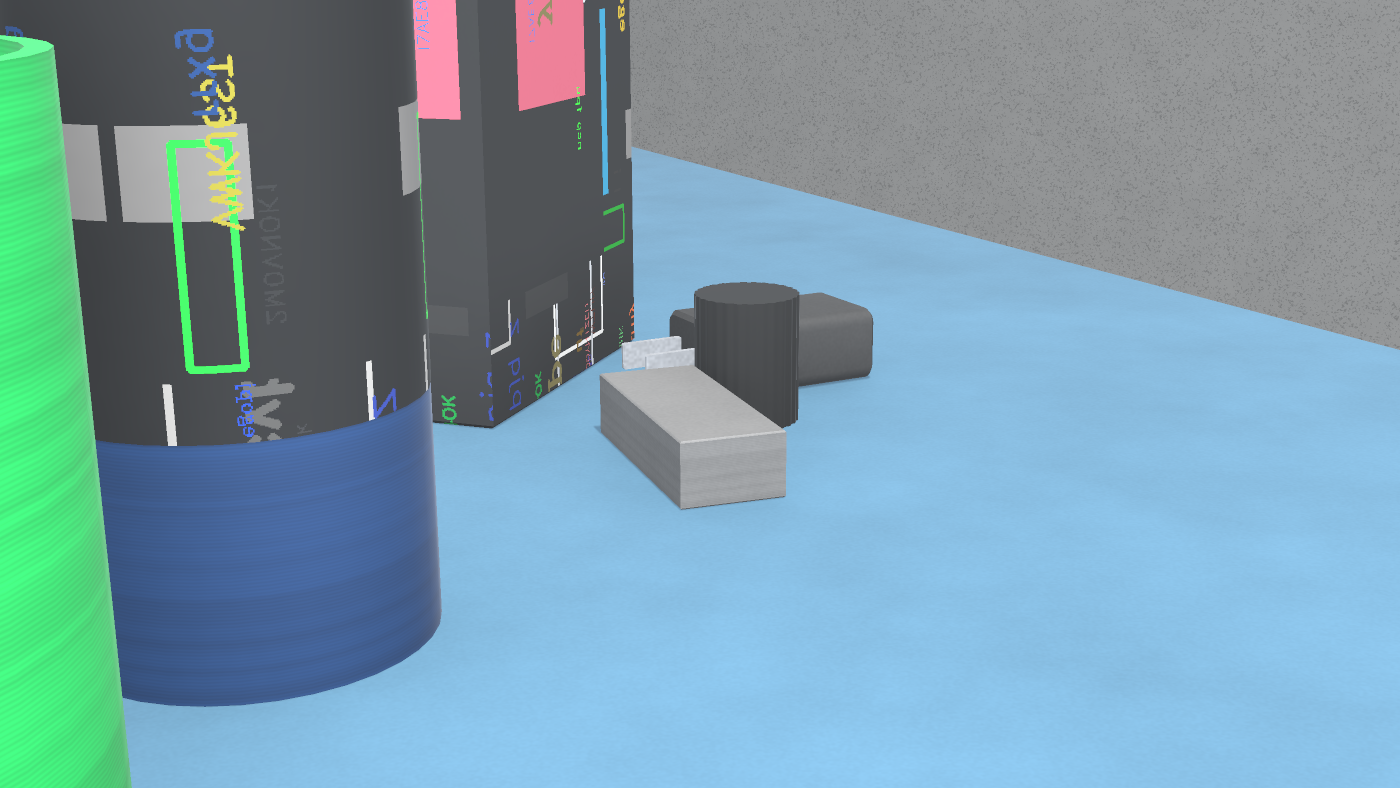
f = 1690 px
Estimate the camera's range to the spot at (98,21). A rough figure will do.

Approximately 22 cm

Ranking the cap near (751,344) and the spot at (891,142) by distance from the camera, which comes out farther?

The spot at (891,142)

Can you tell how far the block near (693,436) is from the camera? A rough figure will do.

Approximately 33 cm

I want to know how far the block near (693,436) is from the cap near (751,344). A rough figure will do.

Approximately 5 cm

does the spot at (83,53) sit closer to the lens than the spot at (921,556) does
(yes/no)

Yes

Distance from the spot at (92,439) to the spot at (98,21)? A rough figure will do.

Approximately 6 cm

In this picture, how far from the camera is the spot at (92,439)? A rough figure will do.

Approximately 19 cm

